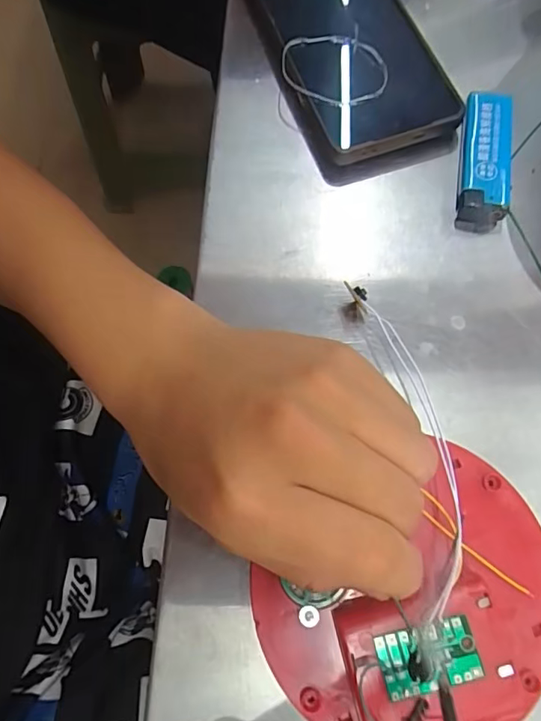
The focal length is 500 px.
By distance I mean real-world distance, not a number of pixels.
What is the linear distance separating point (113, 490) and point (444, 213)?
0.894 ft

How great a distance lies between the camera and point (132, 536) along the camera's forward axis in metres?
0.343

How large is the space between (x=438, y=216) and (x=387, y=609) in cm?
19.3

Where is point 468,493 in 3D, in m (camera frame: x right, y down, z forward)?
(0.085, 0.057, 0.213)

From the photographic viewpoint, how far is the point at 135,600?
14.05 inches

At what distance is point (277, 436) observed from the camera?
0.148 meters

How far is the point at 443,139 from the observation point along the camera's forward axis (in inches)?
10.63

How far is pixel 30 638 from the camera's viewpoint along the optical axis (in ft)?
0.977

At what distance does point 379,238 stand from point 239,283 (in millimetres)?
76

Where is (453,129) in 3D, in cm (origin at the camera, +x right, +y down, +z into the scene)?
(9.9, -12.4, 26.7)

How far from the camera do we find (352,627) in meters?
0.188

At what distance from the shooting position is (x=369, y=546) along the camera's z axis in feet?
0.485

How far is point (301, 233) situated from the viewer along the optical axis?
25.8 centimetres

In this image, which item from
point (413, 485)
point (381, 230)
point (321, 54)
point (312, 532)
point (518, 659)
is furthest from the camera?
point (321, 54)

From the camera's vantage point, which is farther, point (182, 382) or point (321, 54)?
point (321, 54)

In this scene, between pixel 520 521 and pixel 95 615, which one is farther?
pixel 95 615

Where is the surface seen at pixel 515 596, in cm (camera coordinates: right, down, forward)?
(9.9, 9.5, 20.1)

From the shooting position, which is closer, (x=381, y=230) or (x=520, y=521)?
(x=520, y=521)

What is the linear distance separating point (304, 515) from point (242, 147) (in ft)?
0.696

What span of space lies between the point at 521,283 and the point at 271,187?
0.453ft

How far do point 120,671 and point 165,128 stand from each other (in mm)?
1174

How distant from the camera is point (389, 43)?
284 mm

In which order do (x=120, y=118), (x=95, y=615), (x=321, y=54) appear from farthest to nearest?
(x=120, y=118)
(x=95, y=615)
(x=321, y=54)
